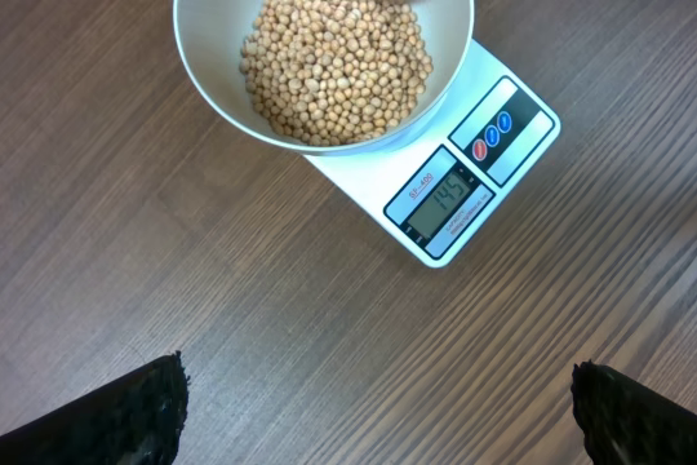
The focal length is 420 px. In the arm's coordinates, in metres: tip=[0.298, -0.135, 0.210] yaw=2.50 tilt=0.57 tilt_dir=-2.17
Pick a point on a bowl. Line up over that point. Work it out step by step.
Bowl: pixel (213, 21)
Spot straight below the gripper: (397, 312)
Error right in the picture ≈ -0.112 m
Error up in the picture ≈ 0.178 m
Picture right, in the arm's axes = (cos(yaw), sin(yaw)) = (cos(2.50), sin(2.50)) = (-0.801, 0.598)
Picture up, in the arm's axes = (-sin(yaw), cos(yaw)) = (-0.598, -0.801)
Move = error right × picture right + error up × picture up = -0.112 × (-0.801, 0.598) + 0.178 × (-0.598, -0.801) = (-0.017, -0.210) m
Goal = tip + move = (0.298, -0.135) + (-0.017, -0.210) = (0.281, -0.345) m
Length of the move = √((-0.017)² + (-0.210)²) = 0.211 m
Lined up already (within 0.02 m)? 0.211 ≥ 0.02, so no
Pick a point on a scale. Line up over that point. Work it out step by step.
Scale: pixel (431, 182)
Spot straight below the gripper: (397, 312)
Error right in the picture ≈ 0.025 m
Error up in the picture ≈ 0.095 m
Picture right, in the arm's axes = (cos(yaw), sin(yaw)) = (cos(2.50), sin(2.50)) = (-0.801, 0.598)
Picture up, in the arm's axes = (-sin(yaw), cos(yaw)) = (-0.598, -0.801)
Move = error right × picture right + error up × picture up = 0.025 × (-0.801, 0.598) + 0.095 × (-0.598, -0.801) = (-0.077, -0.061) m
Goal = tip + move = (0.298, -0.135) + (-0.077, -0.061) = (0.221, -0.196) m
Length of the move = √((-0.077)² + (-0.061)²) = 0.098 m
Lined up already (within 0.02 m)? 0.098 ≥ 0.02, so no
